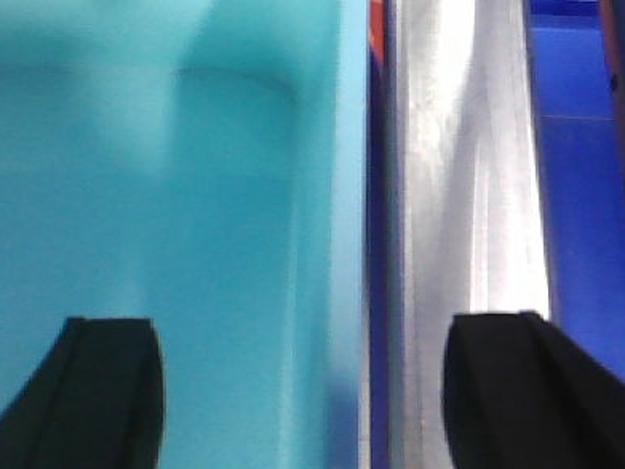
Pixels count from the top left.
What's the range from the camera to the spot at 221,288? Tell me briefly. It's about 19.7 cm away.
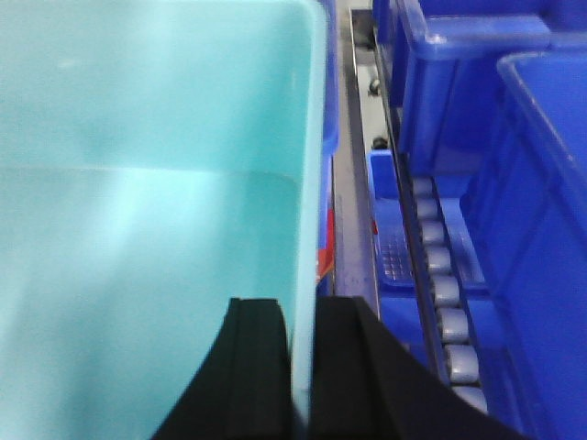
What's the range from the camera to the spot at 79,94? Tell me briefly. It's about 22.1 cm away.
